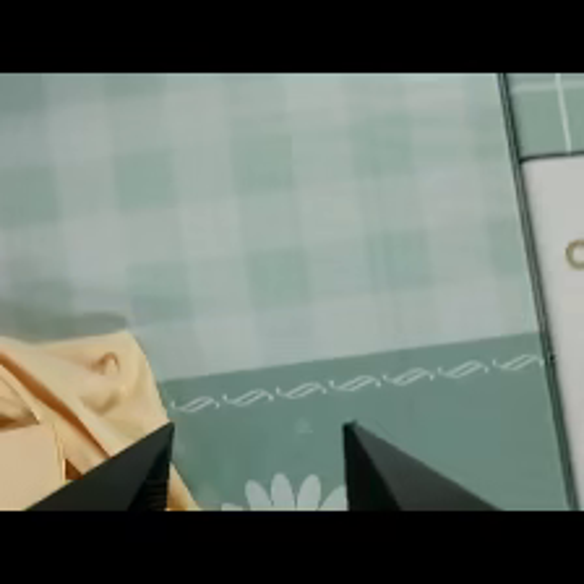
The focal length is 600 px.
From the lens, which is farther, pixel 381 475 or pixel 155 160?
pixel 155 160

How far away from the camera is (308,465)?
396 millimetres

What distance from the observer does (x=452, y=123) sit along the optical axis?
39.2 centimetres

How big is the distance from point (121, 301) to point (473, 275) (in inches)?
9.20

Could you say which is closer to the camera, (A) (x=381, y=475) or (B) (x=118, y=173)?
(A) (x=381, y=475)

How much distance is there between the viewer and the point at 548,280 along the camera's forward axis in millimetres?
389

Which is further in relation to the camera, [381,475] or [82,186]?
[82,186]

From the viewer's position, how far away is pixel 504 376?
0.390 metres

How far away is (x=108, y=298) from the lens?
0.404 m

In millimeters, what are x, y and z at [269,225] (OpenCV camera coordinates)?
(11, -66, 398)

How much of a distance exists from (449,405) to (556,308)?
0.093 m

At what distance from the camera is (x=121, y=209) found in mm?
404

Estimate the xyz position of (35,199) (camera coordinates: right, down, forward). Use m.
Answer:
(-0.148, -0.085, 0.406)

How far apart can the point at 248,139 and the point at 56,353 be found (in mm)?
194

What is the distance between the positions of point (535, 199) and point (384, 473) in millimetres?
302

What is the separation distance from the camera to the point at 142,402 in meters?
0.399

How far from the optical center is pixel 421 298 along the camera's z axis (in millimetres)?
392

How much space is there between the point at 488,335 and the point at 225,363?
174mm

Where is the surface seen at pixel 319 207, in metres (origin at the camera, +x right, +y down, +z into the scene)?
(0.044, -0.078, 0.396)

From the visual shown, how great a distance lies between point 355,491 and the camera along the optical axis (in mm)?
181

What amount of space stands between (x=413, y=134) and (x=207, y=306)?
0.177m
